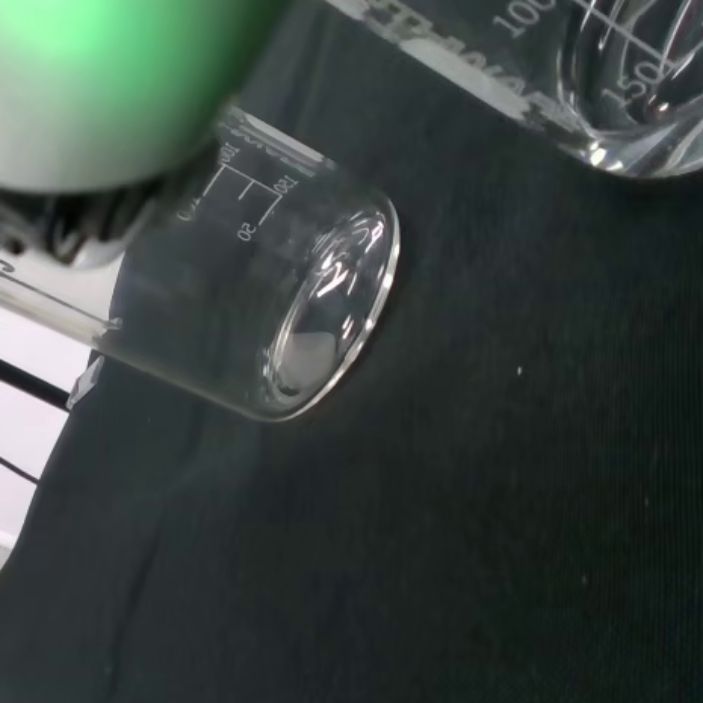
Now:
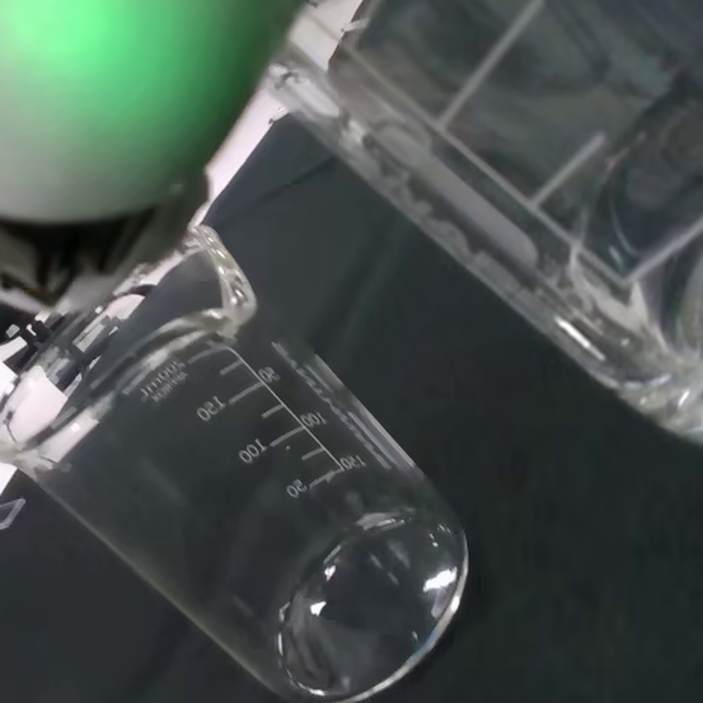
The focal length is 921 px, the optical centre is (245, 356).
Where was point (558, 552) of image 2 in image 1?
[467, 190]
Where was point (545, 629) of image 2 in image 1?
[456, 265]
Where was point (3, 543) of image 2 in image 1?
[94, 398]
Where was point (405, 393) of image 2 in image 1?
[357, 113]
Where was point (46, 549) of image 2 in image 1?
[119, 388]
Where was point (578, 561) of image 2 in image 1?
[481, 190]
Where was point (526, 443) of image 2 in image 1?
[446, 105]
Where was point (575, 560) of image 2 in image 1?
[479, 190]
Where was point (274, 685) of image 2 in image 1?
[259, 411]
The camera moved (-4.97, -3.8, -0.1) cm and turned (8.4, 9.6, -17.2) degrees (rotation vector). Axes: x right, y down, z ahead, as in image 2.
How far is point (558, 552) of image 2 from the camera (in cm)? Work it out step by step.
Same point in image 1: (467, 190)
Lens distortion: small
Corrected for the turn = (467, 190) rotated by (-8.4, -9.6, 17.2) degrees = (327, 375)
Parallax in x = 327 - 558 = -231 px
Pixels from centre = 327 - 245 = 82 px
Depth = (focal length * move right - pixels from centre * move ahead) / parallax = (921 * (-4.97) - 82 * (-0.1)) / (-231) = (-4577.37 - (-8.2)) / (-231) = -4569.17 / (-231) = 19.8 cm
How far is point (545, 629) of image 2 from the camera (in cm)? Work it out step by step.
Same point in image 1: (456, 265)
Lens distortion: small
Corrected for the turn = (456, 265) rotated by (-8.4, -9.6, 17.2) degrees = (297, 441)
Parallax in x = 297 - 545 = -248 px
Pixels from centre = 297 - 245 = 52 px
Depth = (focal length * move right - pixels from centre * move ahead) / parallax = (921 * (-4.97) - 52 * (-0.1)) / (-248) = (-4577.37 - (-5.2)) / (-248) = -4572.17 / (-248) = 18.4 cm
